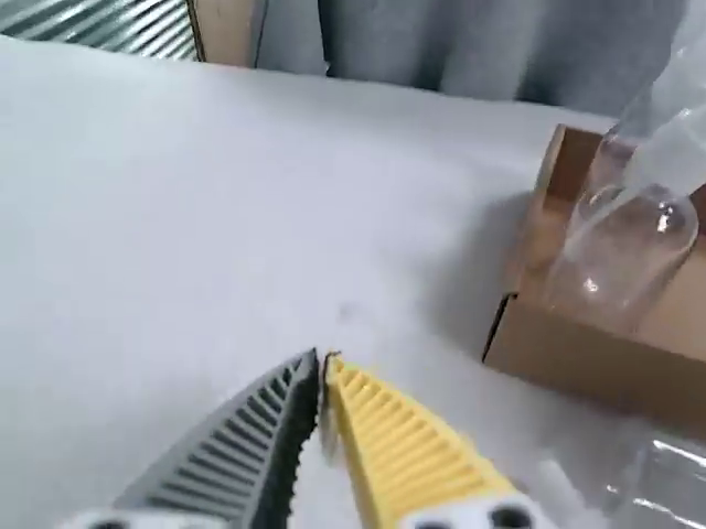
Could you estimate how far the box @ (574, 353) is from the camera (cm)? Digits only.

20.3

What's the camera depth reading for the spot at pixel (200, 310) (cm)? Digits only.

25.0

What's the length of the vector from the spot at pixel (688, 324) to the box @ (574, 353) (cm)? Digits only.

9.4

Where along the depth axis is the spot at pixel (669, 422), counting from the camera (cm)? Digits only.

21.1

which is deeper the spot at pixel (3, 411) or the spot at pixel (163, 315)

spot at pixel (163, 315)

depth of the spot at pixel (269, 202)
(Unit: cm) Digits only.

31.6

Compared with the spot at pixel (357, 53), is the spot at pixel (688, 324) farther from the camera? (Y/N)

N

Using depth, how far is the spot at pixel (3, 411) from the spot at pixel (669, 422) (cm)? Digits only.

27.9

